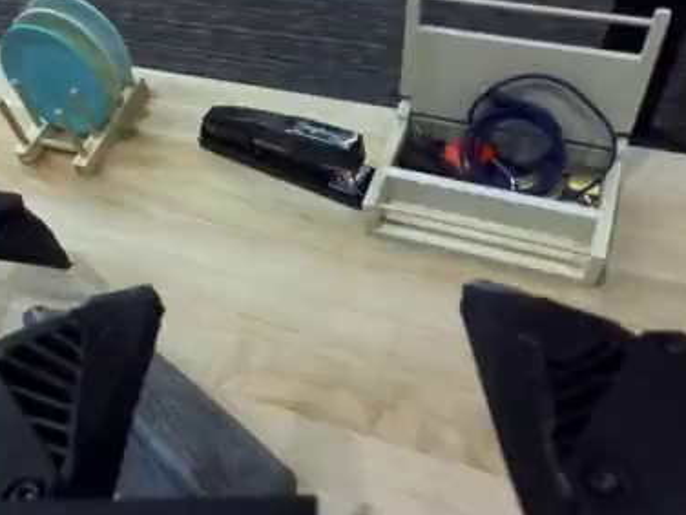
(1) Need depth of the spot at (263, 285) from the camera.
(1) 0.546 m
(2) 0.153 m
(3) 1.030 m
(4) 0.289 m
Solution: (1)
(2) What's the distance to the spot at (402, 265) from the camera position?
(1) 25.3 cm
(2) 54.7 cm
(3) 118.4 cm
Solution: (2)
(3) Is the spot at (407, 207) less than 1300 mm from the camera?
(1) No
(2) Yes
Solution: (2)
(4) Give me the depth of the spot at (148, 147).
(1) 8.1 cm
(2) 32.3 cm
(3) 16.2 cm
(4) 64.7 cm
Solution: (4)
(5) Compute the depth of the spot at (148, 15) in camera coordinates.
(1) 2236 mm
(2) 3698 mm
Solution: (1)
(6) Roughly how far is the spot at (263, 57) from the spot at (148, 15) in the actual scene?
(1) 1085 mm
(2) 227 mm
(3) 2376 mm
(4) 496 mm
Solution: (4)
